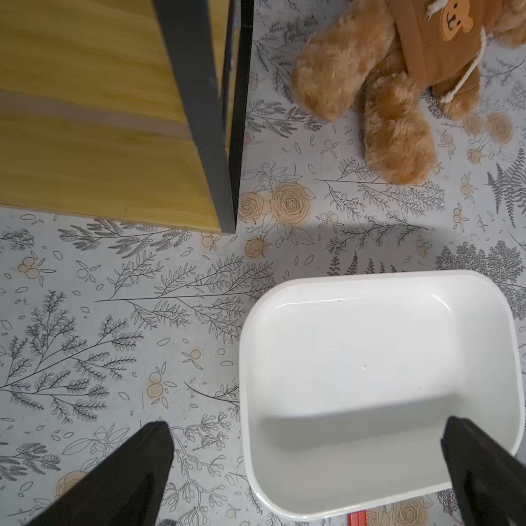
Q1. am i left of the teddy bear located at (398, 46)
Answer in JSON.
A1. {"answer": true}

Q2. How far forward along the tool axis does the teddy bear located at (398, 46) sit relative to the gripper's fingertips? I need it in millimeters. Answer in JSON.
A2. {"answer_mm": 260}

